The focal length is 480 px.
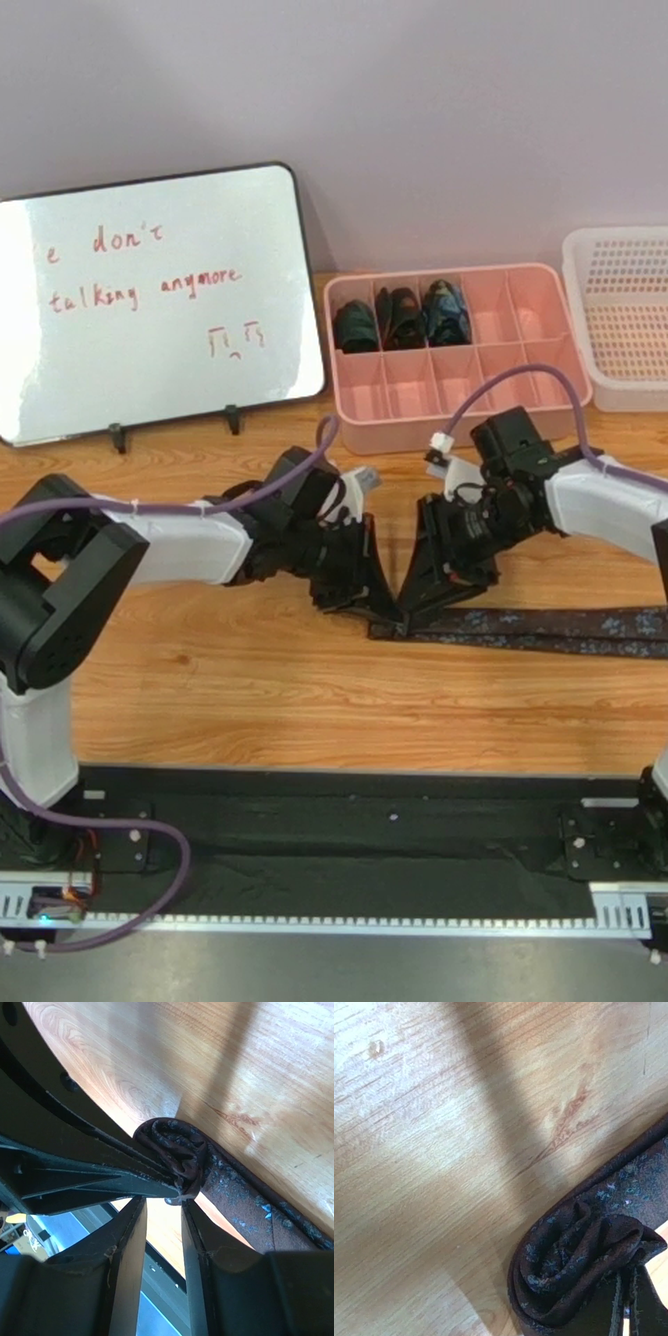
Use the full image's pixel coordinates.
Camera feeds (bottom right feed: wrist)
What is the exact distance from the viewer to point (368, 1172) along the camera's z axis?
0.105 m

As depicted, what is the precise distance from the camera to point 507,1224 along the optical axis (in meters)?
0.132

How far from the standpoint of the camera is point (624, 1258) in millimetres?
127

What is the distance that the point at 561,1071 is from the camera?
0.124m

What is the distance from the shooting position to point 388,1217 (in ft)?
0.363

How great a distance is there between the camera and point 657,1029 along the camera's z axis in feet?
0.456

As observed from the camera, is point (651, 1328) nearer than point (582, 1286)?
Yes

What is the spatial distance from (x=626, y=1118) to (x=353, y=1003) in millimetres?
83

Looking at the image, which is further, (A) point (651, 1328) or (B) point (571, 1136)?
(B) point (571, 1136)

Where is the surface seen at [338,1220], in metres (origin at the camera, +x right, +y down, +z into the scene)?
(-0.031, 0.010, 0.105)

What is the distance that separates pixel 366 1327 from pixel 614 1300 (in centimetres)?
5.7

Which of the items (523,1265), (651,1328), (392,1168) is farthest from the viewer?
(523,1265)

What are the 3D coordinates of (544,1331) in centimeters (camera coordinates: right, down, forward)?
(1.1, 4.1, 12.0)

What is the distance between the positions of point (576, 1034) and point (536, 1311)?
0.232 feet

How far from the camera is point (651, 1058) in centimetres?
14.3

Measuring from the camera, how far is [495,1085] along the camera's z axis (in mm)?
114

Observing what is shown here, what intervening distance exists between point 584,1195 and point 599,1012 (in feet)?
0.166
